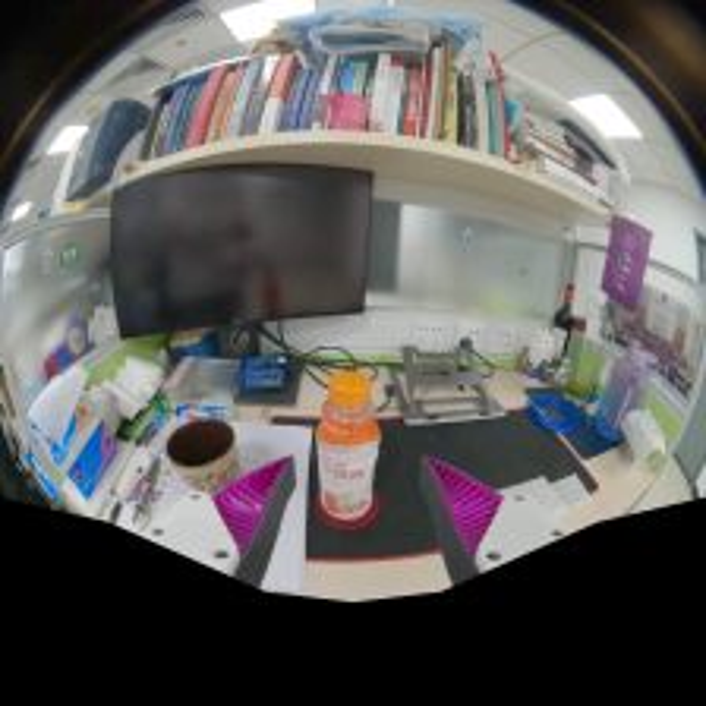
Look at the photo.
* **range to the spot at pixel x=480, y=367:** 74 centimetres
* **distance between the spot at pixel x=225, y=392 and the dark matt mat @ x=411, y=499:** 37 centimetres
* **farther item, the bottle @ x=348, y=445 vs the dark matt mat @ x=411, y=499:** the dark matt mat
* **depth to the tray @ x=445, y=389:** 63 centimetres
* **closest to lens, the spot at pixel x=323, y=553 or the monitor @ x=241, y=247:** the spot at pixel x=323, y=553
